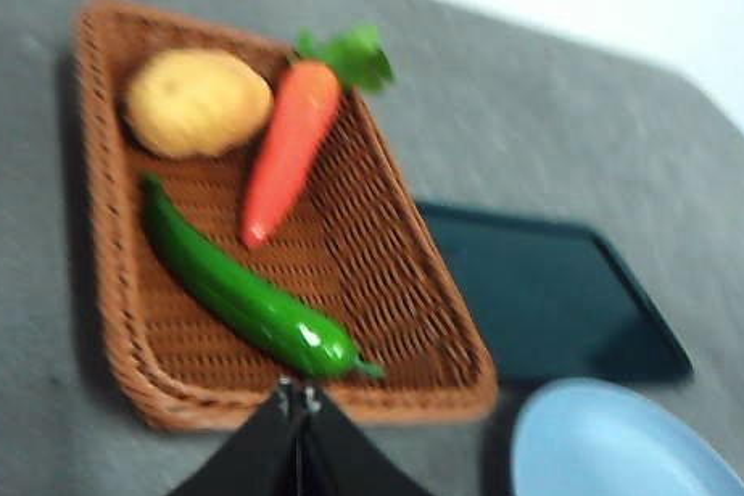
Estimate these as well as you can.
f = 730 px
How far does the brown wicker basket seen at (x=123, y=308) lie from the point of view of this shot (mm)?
Roughly 297 mm from the viewpoint.
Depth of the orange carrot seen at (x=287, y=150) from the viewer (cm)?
Maybe 44.2 cm.
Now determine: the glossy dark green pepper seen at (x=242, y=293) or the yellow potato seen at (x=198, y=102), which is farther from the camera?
the yellow potato
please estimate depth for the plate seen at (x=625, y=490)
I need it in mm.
It's about 448 mm away.
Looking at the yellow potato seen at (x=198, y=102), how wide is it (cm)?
Maybe 6.4 cm.
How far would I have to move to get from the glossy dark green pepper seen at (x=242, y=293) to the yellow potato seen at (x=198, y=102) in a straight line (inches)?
Somewhere around 4.9 in.
